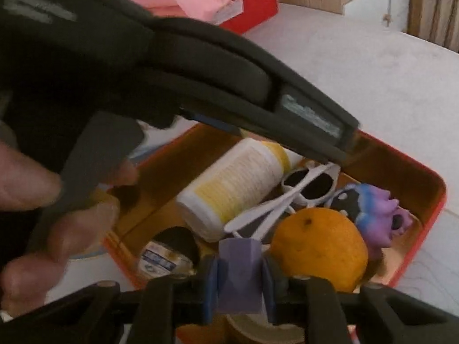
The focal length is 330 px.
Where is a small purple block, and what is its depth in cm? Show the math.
Position in the image: (241, 290)
Edge pixels: (239, 313), (240, 238)
Size in the image = √((240 − 239)² + (313 − 238)²) = 75 px
Physical size ≈ 2.9 cm
Distance = focal length × physical size ÷ size in the image = 330 × 2.9 ÷ 75 = 12.8 cm
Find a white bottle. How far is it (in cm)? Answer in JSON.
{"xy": [253, 168], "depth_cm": 23.9}
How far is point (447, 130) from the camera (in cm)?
30.4
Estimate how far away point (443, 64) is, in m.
0.383
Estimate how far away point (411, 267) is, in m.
0.219
